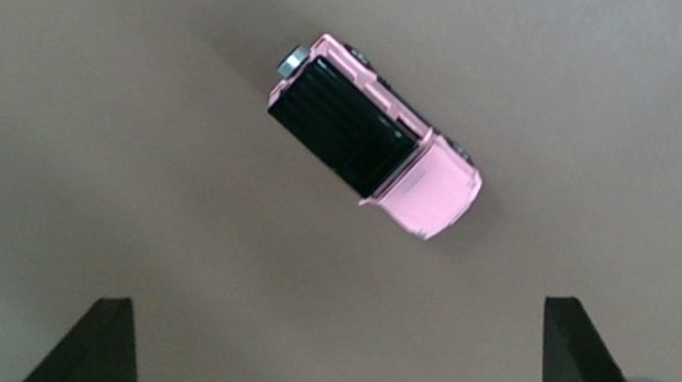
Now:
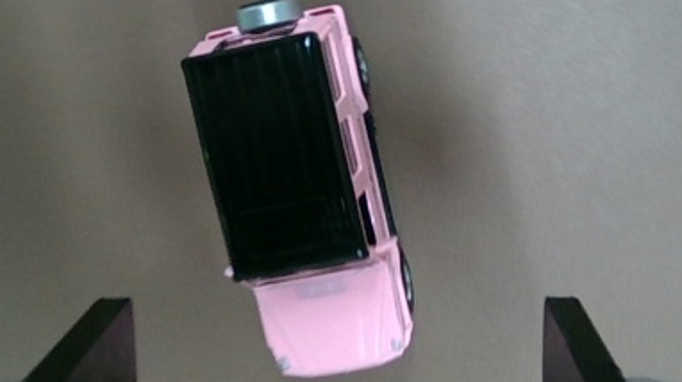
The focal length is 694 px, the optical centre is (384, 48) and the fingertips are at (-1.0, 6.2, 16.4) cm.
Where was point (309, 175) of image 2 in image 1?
[363, 125]
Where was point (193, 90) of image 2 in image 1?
[284, 123]
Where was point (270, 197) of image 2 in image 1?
[353, 148]
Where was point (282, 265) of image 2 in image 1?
[383, 178]
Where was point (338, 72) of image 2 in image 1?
[346, 67]
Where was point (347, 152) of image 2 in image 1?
[375, 103]
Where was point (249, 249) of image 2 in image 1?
[358, 179]
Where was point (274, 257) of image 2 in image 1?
[374, 176]
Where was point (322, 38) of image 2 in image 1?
[326, 55]
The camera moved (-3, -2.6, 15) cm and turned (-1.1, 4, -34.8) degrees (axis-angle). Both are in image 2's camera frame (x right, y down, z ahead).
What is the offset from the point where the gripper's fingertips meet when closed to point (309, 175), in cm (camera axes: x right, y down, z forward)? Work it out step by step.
Same point in image 1: (363, 125)
Lens distortion: small
With the camera's turn undone = (363, 125) rotated by (1.1, -4, 34.8) degrees = (281, 73)
Parallax in y = 73 - 175 = -102 px
Pixels from centre = 73 - 48 = 25 px
Depth = (focal length × move down - pixels from centre × move ahead) / parallax = (694 × (-2.6) - 25 × 15) / (-102) = (-1804.4 - 375) / (-102) = -2179.4 / (-102) = 21.4 cm
Right of the camera = (x - centre x) × depth / focal length = (309 - 384) × 21.4 / 694 = -2.3 cm
Down from the camera = (y - centre y) × depth / focal length = (175 - 48) × 21.4 / 694 = 3.9 cm
From the fingertips = (right, down, depth) - fingertips = (-2.3, 3.9, 21.4) - (-1.0, 6.2, 16.4) = (-1.3, -2.3, 5.0) cm
Between the fingers? no
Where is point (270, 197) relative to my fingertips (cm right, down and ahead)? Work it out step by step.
Same point in image 1: (353, 148)
Lens distortion: small
With the camera's turn undone = (353, 148) rotated by (1.1, -4, 34.8) degrees = (259, 86)
Parallax in y = 86 - 197 = -111 px
Pixels from centre = 86 - 48 = 38 px
Depth = (focal length × move down - pixels from centre × move ahead) / parallax = (694 × (-2.6) - 38 × 15) / (-111) = (-1804.4 - 570) / (-111) = -2374.4 / (-111) = 21.4 cm
Right of the camera = (x - centre x) × depth / focal length = (270 - 384) × 21.4 / 694 = -3.5 cm
Down from the camera = (y - centre y) × depth / focal length = (197 - 48) × 21.4 / 694 = 4.6 cm
From the fingertips = (right, down, depth) - fingertips = (-3.5, 4.6, 21.4) - (-1.0, 6.2, 16.4) = (-2.5, -1.6, 5.0) cm
Between the fingers? no
